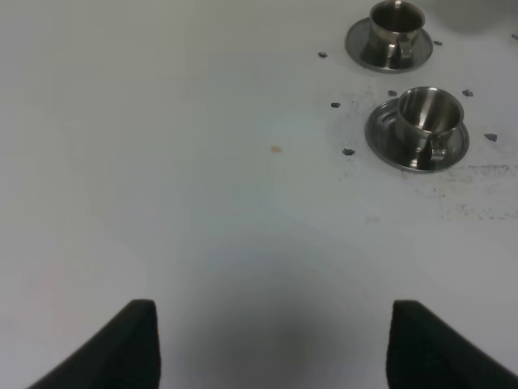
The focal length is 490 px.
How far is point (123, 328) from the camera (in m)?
0.102
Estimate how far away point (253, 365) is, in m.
0.356
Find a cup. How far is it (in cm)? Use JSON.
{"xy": [430, 113], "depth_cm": 46.1}
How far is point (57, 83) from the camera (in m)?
0.517
